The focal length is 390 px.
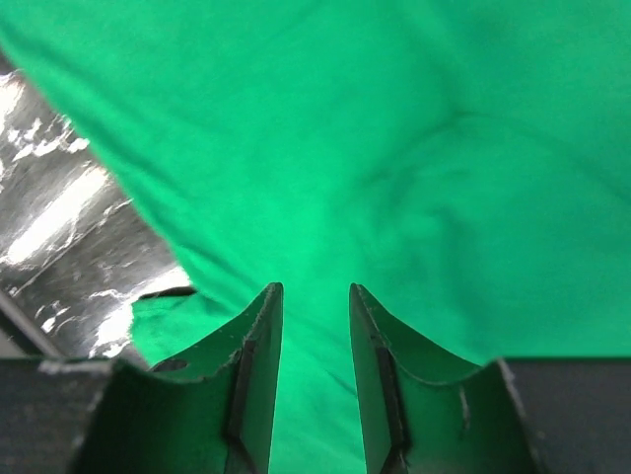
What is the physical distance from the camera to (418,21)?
0.17m

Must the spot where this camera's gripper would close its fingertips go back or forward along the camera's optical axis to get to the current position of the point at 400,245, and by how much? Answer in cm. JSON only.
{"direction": "forward", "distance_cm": 6.2}

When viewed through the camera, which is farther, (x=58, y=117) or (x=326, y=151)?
(x=58, y=117)

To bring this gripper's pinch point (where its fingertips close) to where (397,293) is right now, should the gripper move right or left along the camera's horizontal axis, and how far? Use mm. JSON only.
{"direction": "right", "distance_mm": 47}

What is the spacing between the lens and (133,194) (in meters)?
0.24

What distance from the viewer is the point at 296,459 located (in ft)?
0.96

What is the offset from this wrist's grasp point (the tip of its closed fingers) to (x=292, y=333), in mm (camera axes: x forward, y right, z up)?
(100, -16, -40)

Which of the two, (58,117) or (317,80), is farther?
(58,117)

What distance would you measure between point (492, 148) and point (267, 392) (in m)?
0.15

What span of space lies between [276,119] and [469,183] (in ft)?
0.34

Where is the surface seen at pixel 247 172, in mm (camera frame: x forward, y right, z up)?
(215, -40, 38)

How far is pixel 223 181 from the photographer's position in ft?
0.72

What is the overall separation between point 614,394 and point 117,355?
329 mm

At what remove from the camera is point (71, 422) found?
0.100ft

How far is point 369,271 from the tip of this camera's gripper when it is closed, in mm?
78

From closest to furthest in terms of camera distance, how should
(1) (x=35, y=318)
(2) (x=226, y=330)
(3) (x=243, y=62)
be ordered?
(2) (x=226, y=330)
(3) (x=243, y=62)
(1) (x=35, y=318)

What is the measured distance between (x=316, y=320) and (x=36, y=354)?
24.8 centimetres

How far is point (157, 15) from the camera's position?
194mm

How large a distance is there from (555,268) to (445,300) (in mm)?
58

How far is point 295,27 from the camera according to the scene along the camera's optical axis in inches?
7.15

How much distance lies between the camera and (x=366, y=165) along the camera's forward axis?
0.20 m

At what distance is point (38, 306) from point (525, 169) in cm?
34.4

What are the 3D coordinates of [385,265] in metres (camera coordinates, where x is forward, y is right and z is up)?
(0.217, 0.037, -0.013)

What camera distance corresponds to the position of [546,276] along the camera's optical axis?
19.8 centimetres

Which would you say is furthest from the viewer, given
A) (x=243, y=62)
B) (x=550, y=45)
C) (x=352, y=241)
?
(x=352, y=241)

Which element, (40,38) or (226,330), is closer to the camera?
(226,330)

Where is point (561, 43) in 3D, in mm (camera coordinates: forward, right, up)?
(160, 102, 83)
